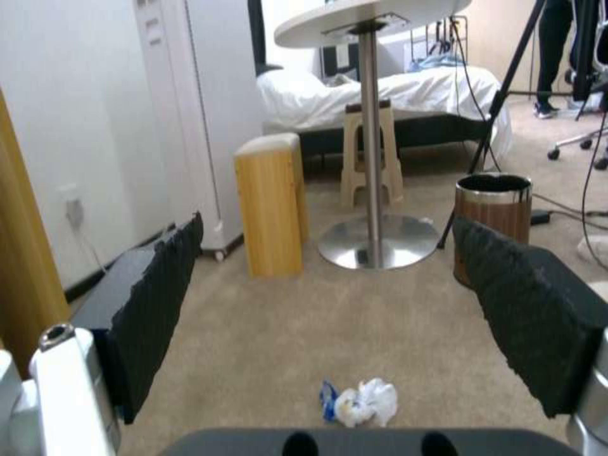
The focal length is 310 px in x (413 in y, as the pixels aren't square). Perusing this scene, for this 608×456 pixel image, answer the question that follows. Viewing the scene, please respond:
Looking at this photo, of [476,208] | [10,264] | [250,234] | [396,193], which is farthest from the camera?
[396,193]

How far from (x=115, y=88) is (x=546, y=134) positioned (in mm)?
3749

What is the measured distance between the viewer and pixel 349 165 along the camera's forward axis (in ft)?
6.544

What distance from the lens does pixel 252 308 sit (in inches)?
46.04

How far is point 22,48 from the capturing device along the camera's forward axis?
131.2 centimetres

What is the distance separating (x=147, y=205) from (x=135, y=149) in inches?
10.24

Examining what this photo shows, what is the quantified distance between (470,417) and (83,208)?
175.6cm

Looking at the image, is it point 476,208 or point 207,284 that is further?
point 207,284

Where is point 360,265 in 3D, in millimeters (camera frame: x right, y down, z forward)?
(232, 135, 1313)

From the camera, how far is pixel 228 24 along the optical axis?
158.4 cm

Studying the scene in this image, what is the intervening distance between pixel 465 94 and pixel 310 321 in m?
1.770

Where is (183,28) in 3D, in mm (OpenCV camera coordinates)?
(-534, -639, 1332)

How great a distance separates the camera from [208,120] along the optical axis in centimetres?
146.3

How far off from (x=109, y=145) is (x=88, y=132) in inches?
4.47

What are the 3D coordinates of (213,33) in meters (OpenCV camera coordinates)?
(-0.450, -0.689, 1.477)

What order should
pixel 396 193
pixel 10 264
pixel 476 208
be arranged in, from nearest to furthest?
pixel 10 264
pixel 476 208
pixel 396 193

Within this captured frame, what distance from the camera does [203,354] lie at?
3.231 feet

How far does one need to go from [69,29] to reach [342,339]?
1689 mm

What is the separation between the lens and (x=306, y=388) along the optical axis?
813mm

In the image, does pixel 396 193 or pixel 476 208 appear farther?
pixel 396 193

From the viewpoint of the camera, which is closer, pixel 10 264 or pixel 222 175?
pixel 10 264

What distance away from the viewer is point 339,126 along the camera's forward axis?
2.461 meters

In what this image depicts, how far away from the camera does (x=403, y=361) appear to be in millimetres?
844
